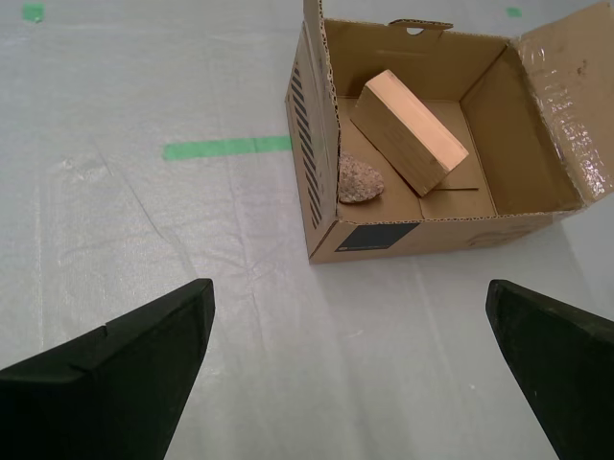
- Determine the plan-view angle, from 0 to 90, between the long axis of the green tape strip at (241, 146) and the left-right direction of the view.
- 13°.
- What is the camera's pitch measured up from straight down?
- 24°.
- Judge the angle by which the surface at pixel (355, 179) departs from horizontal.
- 29°.
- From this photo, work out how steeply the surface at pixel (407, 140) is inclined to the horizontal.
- 89°.
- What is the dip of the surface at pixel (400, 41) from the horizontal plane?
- 88°.
